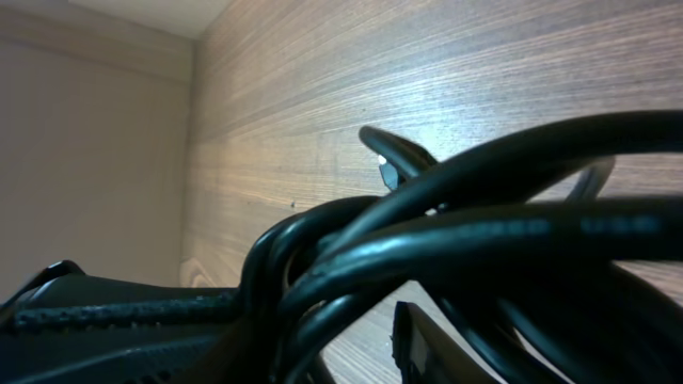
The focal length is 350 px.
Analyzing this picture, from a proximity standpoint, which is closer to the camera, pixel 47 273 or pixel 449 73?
pixel 47 273

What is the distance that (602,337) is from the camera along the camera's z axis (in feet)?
0.225

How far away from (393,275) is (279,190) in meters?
0.444

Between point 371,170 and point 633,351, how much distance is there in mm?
288

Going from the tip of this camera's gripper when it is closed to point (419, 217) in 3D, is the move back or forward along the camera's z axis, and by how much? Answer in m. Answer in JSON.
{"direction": "back", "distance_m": 0.024}

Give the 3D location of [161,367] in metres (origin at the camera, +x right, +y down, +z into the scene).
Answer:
(-0.047, 0.047, 0.091)

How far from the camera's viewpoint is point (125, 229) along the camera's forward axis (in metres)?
0.845

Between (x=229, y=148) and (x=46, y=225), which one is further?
(x=46, y=225)

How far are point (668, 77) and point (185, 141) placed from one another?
93.5cm

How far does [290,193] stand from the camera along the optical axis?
1.553ft

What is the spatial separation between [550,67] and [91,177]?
35.68 inches

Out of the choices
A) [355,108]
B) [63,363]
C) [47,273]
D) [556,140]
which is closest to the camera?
[556,140]

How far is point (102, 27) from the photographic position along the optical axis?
0.779 metres

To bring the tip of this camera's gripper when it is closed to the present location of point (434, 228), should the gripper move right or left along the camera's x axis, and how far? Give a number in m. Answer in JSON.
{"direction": "right", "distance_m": 0.018}

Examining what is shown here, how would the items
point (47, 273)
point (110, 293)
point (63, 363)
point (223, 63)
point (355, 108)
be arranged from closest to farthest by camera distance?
1. point (63, 363)
2. point (110, 293)
3. point (47, 273)
4. point (355, 108)
5. point (223, 63)

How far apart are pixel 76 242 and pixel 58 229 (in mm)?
45

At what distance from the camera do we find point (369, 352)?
34.2 cm

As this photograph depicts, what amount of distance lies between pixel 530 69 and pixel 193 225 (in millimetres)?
794

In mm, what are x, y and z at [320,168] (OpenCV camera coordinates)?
(-21, -28, 419)

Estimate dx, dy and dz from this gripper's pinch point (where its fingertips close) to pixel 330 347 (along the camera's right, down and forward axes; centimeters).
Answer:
(-0.9, 14.3, 29.9)

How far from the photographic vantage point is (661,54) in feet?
0.586

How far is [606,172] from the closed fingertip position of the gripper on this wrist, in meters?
0.180

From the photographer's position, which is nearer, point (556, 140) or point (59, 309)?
point (556, 140)

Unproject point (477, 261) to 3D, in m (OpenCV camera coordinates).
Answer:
(0.024, 0.012, 0.060)

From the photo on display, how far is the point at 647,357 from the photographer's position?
0.066 meters

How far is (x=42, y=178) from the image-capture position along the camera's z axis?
735mm

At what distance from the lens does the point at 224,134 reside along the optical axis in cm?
69.0
